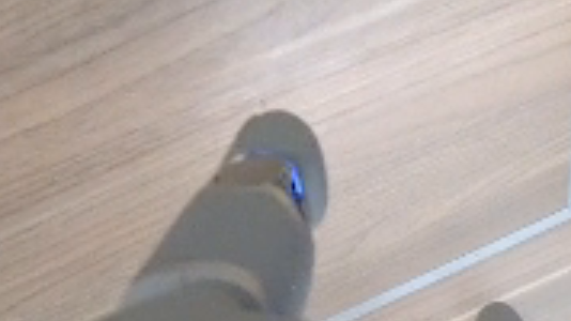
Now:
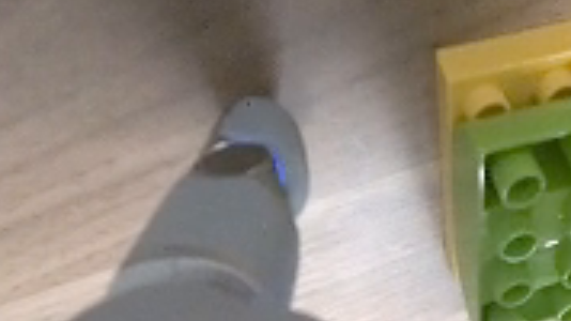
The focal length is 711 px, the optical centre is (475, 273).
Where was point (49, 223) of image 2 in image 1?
out of view
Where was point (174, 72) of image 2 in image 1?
out of view
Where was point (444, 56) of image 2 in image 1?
out of view
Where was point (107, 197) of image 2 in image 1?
out of view
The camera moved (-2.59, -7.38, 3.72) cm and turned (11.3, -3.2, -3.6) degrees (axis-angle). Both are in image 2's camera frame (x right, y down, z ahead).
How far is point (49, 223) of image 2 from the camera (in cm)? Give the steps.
Same point in image 1: out of view, so can't triangulate
Estimated depth ≈ 15.0 cm
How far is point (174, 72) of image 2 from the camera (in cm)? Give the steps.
Same point in image 1: out of view, so can't triangulate
Estimated depth ≈ 13.4 cm
